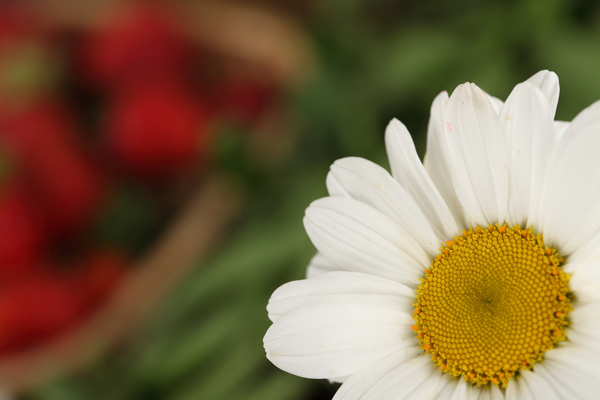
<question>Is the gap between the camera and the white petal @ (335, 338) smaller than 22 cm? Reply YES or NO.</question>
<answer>YES</answer>
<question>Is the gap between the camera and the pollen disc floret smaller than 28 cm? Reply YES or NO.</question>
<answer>YES</answer>
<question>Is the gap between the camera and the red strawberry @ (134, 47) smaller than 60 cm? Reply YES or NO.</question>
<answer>YES</answer>
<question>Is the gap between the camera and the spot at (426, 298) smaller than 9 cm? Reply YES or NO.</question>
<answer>NO</answer>
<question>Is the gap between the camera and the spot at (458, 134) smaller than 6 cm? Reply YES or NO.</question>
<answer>NO</answer>
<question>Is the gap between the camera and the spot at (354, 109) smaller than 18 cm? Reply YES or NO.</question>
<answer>NO</answer>
